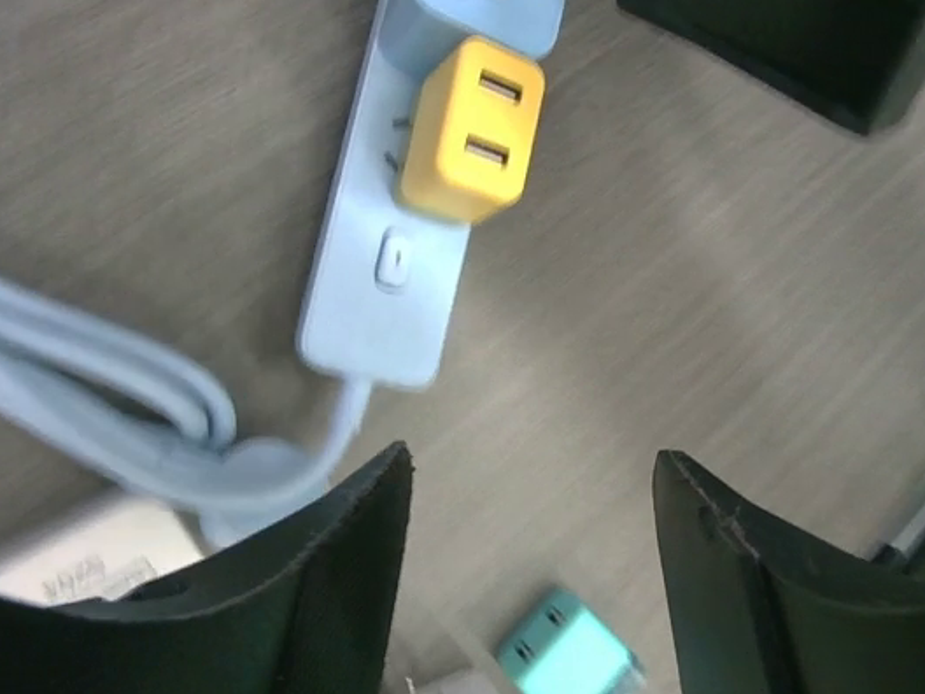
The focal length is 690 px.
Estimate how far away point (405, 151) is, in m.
0.21
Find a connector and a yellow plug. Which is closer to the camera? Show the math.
Connector: pixel (570, 665), depth ≈ 26.5 cm
Yellow plug: pixel (468, 156), depth ≈ 17.7 cm
Compare the depths: 17.7 < 26.5
Answer: yellow plug
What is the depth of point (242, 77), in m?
0.22
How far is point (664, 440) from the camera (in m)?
0.31
